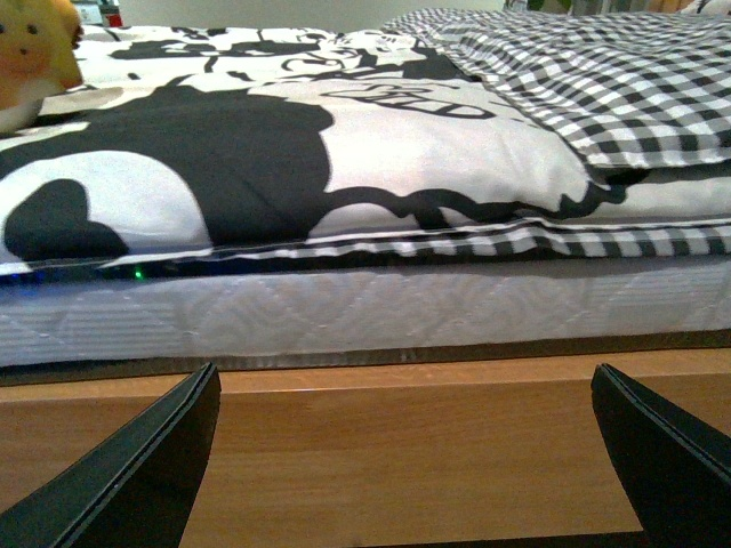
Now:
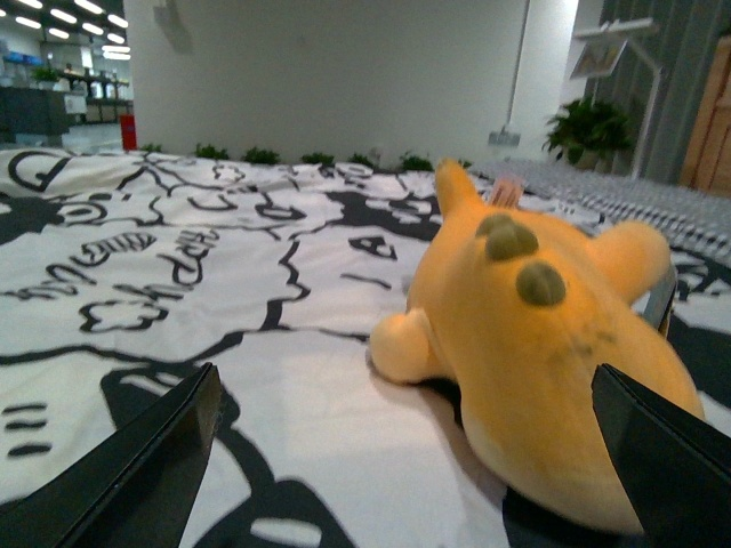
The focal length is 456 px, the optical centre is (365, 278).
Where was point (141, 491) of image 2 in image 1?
on the gripper
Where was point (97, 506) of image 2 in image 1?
on the gripper
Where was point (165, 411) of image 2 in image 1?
on the gripper
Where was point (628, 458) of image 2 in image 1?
on the gripper
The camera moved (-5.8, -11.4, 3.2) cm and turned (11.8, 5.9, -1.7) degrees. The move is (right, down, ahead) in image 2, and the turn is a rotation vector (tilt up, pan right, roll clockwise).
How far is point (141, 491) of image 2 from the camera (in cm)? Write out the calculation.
Same point in image 1: it moves with the camera, so can't triangulate
Depth ~ 7.0 cm
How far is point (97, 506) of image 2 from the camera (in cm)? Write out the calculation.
Same point in image 1: it moves with the camera, so can't triangulate
Depth ~ 6.1 cm
